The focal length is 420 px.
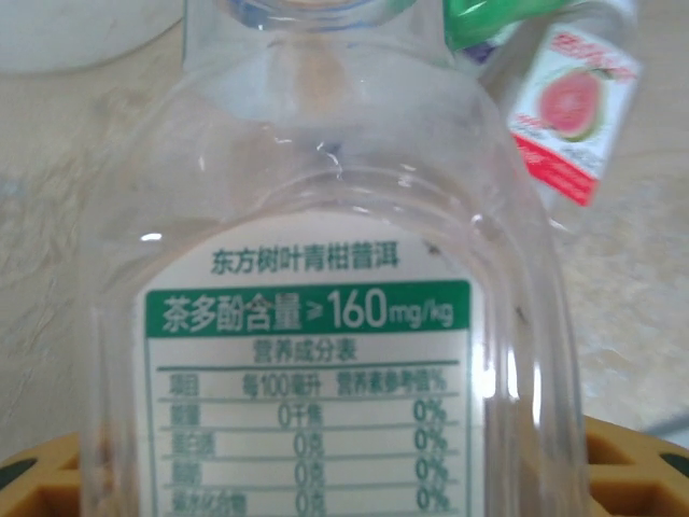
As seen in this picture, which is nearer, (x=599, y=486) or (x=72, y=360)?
(x=599, y=486)

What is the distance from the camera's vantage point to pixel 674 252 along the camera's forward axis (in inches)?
9.63

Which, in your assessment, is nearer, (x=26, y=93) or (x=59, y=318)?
(x=59, y=318)

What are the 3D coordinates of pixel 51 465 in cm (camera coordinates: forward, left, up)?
(6.1, 4.2, -3.1)

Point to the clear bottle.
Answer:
[323, 194]

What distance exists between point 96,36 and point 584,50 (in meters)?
0.257

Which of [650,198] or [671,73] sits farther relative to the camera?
[671,73]

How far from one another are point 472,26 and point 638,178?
154mm

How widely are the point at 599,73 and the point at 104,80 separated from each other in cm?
27.0

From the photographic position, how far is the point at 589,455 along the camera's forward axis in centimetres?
6.6

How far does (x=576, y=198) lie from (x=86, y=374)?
25.0cm

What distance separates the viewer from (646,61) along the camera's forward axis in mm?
276

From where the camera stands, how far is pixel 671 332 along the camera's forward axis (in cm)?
23.2

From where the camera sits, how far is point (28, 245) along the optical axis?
0.214 meters

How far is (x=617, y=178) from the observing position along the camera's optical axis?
254mm

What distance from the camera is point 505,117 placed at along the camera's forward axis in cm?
20.6

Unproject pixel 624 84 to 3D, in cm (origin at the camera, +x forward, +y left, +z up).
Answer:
(21.5, -14.8, 8.9)

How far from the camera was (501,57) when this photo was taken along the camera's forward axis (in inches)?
8.85
